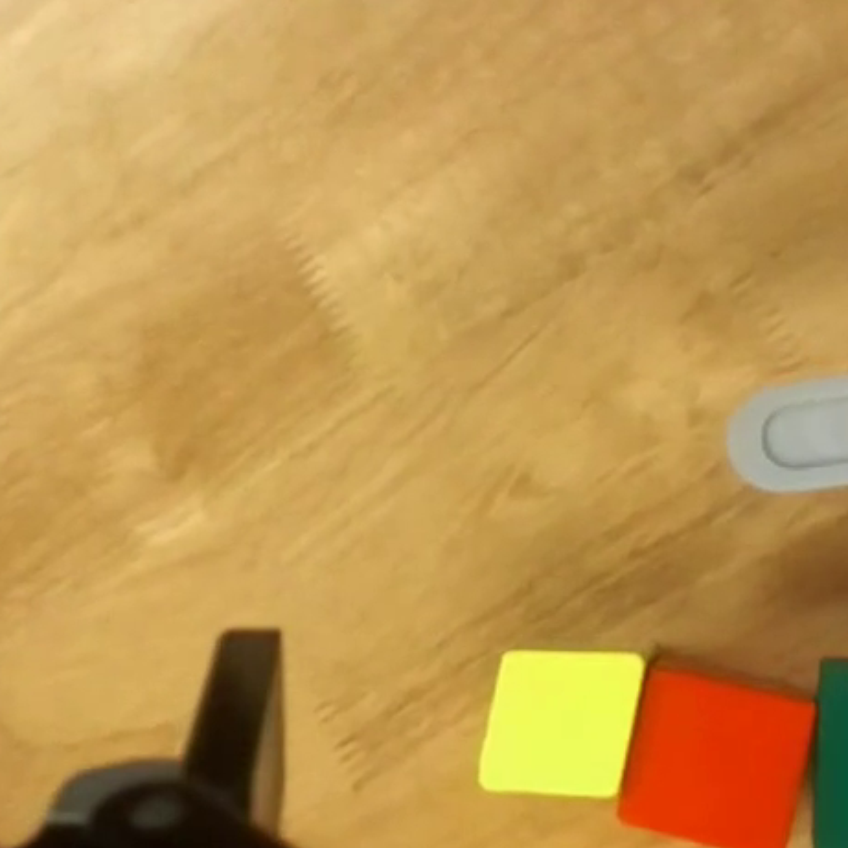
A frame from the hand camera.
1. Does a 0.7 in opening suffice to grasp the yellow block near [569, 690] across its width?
no
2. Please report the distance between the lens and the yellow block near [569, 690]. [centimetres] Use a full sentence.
Seen from the camera, the yellow block near [569, 690] lies at a depth of 27 cm.
